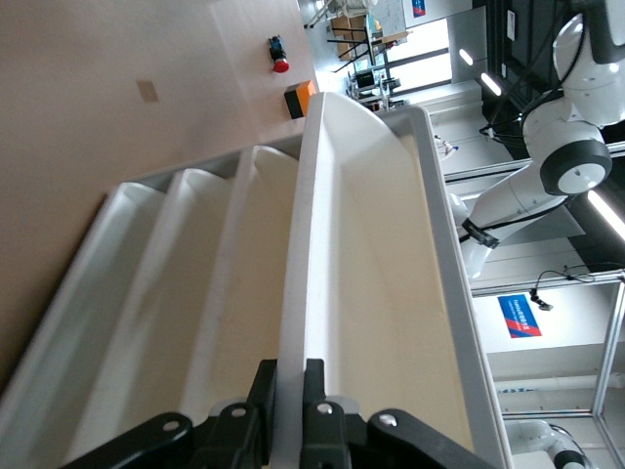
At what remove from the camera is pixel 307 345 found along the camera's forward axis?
14.8 cm

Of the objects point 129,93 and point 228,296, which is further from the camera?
point 129,93

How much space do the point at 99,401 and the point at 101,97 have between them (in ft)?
0.925

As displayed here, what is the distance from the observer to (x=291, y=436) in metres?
0.129

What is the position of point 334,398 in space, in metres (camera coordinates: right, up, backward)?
(0.007, -0.057, -0.135)

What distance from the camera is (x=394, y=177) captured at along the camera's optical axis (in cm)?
26.6

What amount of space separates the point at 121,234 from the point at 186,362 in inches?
5.53

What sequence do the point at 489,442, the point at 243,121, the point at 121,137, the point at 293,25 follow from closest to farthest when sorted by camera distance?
1. the point at 489,442
2. the point at 121,137
3. the point at 243,121
4. the point at 293,25

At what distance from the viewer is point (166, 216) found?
29.0 centimetres

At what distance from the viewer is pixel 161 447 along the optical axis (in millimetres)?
101

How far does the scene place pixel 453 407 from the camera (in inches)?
6.96

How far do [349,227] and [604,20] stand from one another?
45.1 cm

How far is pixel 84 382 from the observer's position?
26.1cm

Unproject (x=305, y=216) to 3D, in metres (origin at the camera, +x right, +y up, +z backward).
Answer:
(-0.005, 0.011, -0.188)

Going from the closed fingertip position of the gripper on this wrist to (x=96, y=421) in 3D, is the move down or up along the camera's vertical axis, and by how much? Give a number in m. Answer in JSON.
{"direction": "down", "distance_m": 0.038}

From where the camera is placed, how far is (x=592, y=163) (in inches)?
21.92

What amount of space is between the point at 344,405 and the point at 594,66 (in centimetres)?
58.2

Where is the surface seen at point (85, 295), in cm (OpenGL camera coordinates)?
(-17.3, -4.3, -28.3)

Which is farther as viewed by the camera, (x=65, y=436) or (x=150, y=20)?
(x=150, y=20)

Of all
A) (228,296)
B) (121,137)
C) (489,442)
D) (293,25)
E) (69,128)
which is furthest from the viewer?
(293,25)

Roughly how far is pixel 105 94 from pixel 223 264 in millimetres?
250

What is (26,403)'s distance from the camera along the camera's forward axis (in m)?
0.234

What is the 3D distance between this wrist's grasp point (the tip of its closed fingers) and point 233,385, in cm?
5.1

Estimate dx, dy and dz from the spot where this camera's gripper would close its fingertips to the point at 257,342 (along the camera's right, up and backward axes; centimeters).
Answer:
(-2.4, 0.1, -5.7)

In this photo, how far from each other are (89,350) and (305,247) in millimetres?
200

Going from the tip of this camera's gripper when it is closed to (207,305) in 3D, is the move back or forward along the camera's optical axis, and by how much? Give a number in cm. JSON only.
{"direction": "forward", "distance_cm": 5.2}

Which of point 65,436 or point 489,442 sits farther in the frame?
point 65,436
